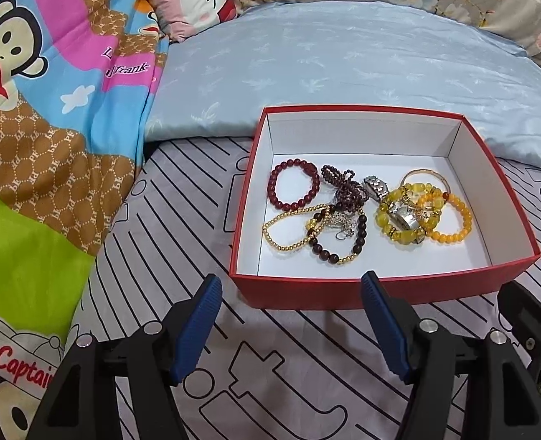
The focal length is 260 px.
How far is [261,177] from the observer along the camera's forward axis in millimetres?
234

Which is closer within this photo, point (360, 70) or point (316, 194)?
point (316, 194)

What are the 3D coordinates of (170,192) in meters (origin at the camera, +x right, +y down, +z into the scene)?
(-0.116, -0.031, 0.279)

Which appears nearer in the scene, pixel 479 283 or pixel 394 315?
pixel 394 315

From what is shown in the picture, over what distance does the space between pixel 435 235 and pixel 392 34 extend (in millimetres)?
585

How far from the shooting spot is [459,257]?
187mm

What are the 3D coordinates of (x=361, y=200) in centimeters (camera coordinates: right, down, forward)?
(8.4, -1.8, 22.8)

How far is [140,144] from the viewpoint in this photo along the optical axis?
12.50 inches

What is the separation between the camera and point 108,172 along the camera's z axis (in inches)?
11.67

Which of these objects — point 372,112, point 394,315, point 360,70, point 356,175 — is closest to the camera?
point 394,315

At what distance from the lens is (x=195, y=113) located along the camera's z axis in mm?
308

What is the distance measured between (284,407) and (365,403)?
57mm

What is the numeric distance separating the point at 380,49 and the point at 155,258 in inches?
20.81

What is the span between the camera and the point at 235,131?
29.8 cm

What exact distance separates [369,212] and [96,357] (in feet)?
0.762

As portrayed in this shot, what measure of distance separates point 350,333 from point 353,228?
0.094 metres

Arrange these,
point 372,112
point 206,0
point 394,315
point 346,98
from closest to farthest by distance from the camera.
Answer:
point 394,315
point 372,112
point 346,98
point 206,0

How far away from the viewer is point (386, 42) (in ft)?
1.416

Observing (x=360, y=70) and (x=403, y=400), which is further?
(x=360, y=70)

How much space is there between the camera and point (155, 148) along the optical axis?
1.135 ft

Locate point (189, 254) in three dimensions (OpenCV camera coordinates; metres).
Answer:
(-0.074, 0.032, 0.228)

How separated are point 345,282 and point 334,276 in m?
0.070

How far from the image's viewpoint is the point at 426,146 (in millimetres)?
252
